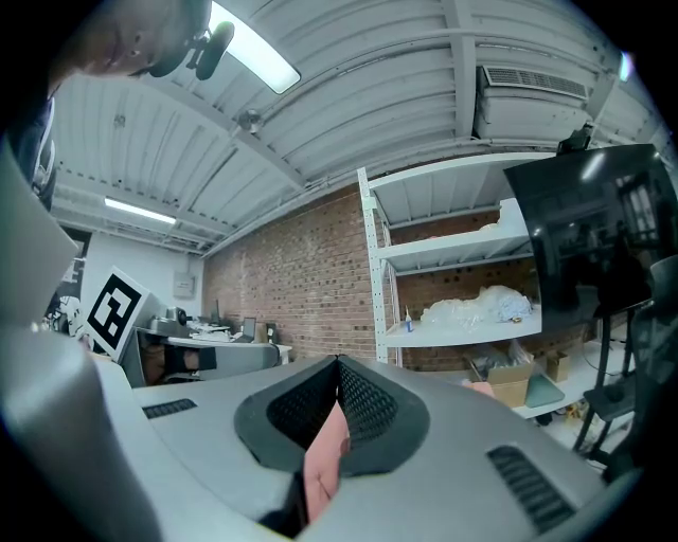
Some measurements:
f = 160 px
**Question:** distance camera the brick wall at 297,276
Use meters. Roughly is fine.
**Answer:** 1.8 metres

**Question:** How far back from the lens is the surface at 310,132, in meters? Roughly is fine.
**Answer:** 1.3 metres

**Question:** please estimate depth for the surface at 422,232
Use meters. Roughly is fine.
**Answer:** 1.3 metres

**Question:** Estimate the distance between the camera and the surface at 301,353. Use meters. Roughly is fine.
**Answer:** 1.7 metres

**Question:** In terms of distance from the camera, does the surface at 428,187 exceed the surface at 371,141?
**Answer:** Nope

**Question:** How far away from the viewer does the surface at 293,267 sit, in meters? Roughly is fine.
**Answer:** 1.9 metres

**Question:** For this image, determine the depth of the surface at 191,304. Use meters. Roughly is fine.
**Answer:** 3.1 metres

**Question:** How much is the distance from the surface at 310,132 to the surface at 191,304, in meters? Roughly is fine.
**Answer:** 4.4 metres

